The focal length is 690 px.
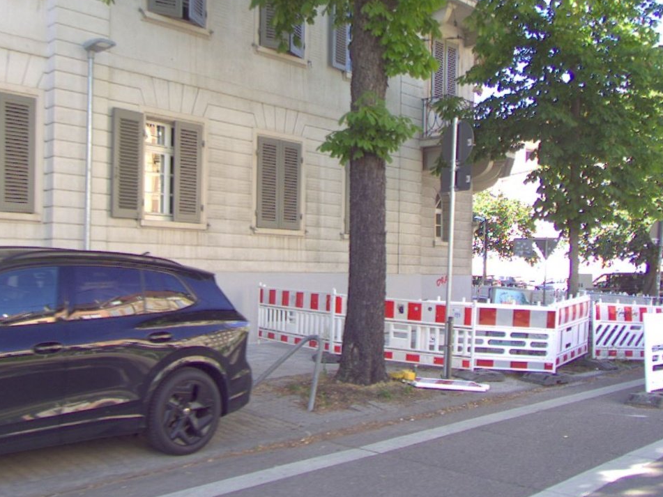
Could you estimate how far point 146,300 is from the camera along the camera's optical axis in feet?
19.2

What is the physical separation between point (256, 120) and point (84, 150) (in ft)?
12.3

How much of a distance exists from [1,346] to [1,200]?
5.81m

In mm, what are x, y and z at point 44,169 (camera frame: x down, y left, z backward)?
(-1151, 4321, -9988)

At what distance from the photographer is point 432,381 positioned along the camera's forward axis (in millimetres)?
9050

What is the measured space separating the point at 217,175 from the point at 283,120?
2029 mm

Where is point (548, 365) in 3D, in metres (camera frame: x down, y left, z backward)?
(1.66, -3.13, -10.68)

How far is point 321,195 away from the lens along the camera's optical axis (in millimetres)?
14315

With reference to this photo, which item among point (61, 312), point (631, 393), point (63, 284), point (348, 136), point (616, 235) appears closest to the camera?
point (61, 312)

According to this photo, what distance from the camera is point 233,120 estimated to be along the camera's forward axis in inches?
495

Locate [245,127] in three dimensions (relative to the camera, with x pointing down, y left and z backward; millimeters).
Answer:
(-2156, 1618, -12759)

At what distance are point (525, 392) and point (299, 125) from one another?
6755 mm

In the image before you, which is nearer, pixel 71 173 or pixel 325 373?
pixel 325 373

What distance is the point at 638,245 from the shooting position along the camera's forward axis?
35.1 m

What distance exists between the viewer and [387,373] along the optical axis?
8826 mm

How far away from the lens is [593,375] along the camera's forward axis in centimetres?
1147

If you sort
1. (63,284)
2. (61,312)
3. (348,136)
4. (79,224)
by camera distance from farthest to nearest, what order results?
(79,224)
(348,136)
(63,284)
(61,312)

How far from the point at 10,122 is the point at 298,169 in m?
5.79

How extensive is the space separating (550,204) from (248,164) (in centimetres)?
564

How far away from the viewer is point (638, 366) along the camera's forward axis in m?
12.7

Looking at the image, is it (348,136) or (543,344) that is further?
(543,344)

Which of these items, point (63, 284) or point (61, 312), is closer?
point (61, 312)

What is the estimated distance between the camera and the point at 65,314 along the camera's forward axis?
483cm
